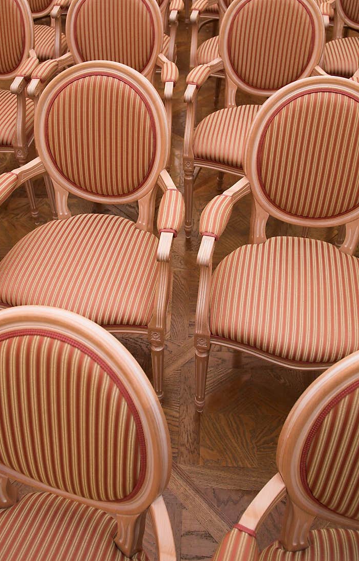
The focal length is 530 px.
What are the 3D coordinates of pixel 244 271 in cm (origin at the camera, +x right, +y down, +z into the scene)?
(14, -2, 118)

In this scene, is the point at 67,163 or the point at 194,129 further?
the point at 194,129

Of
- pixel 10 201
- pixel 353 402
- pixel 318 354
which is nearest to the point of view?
pixel 353 402

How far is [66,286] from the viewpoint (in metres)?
1.15

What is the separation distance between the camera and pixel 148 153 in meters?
1.23

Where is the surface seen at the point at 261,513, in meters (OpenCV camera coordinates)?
(0.11, 0.32, 0.72)

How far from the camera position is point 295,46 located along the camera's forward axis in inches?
63.4

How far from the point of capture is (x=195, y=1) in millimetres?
2334

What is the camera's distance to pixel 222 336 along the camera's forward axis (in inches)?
43.3

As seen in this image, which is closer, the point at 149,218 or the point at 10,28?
the point at 149,218

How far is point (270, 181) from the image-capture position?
1233 millimetres

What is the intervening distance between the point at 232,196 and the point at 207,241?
0.56 ft

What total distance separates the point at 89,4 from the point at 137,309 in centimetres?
115

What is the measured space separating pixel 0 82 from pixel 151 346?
76.4 inches

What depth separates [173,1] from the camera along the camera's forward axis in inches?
87.2

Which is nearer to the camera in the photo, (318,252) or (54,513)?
(54,513)

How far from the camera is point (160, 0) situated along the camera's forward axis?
7.20ft

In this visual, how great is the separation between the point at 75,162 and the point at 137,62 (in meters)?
0.69

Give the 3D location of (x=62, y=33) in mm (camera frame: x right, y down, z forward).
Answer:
(-535, -1130, 2385)

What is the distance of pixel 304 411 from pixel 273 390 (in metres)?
0.74

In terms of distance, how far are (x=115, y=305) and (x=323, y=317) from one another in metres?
0.43

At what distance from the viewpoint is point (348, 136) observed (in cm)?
116

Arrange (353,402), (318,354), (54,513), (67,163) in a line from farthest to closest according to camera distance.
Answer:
(67,163) → (318,354) → (54,513) → (353,402)
